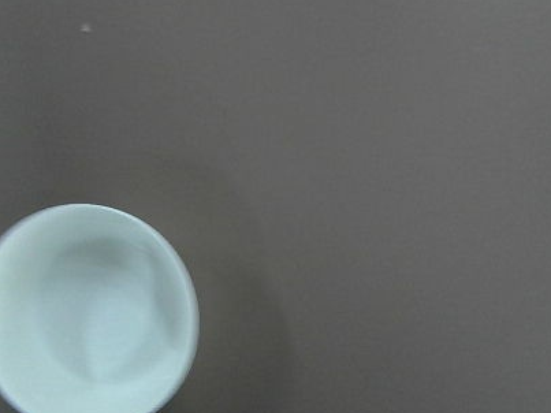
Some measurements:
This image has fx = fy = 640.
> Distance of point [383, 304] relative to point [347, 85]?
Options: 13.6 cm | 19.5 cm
13.6 cm
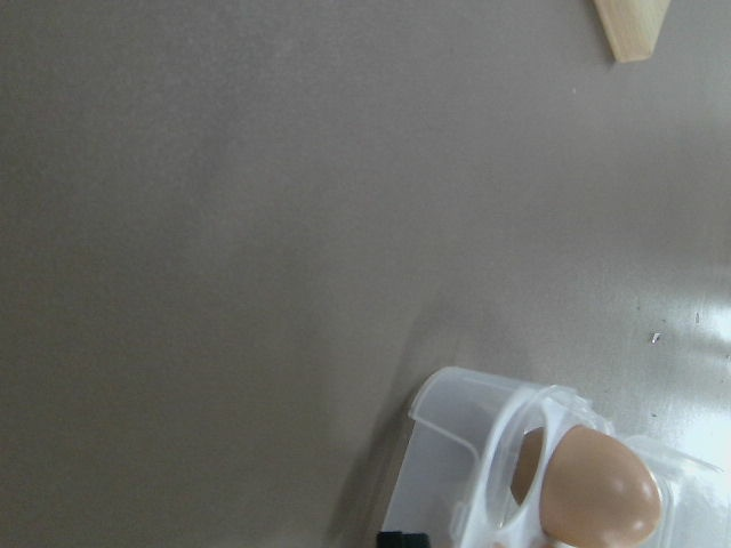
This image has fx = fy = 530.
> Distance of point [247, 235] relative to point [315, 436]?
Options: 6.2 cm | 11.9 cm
6.2 cm
